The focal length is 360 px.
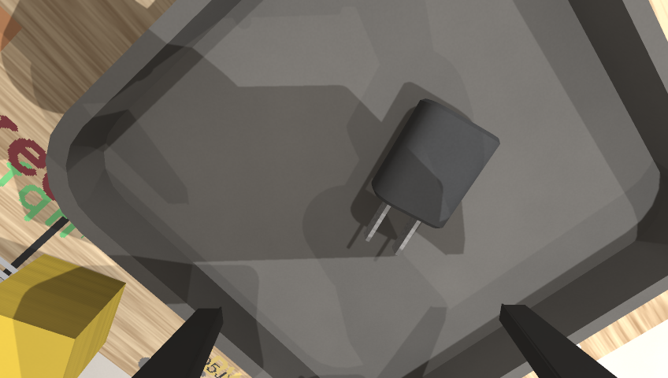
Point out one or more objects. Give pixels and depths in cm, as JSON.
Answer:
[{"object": "block", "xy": [54, 318], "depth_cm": 12.4}, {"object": "plug", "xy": [430, 168], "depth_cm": 11.6}, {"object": "tray", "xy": [297, 142], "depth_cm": 13.3}]

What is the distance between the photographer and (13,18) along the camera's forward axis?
0.392 ft

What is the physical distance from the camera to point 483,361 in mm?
156

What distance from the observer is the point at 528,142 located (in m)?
0.136

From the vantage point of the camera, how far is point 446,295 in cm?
15.7

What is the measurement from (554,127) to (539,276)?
0.211 feet

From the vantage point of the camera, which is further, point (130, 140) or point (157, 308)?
point (157, 308)

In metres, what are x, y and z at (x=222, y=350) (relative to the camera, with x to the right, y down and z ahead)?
(-0.042, 0.061, 0.136)

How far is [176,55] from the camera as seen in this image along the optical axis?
11.6 cm

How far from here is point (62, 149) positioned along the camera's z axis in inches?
4.34

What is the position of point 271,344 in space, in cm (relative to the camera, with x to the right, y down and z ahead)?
(-2.7, 6.7, 15.4)

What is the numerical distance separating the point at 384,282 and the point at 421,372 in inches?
2.09

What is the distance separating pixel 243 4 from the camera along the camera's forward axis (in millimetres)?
118

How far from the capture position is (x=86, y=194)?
0.397 feet

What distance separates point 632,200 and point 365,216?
0.355 feet

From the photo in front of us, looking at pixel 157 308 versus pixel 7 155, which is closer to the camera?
pixel 7 155

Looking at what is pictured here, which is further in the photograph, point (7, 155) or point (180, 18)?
point (7, 155)

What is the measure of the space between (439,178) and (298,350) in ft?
0.337
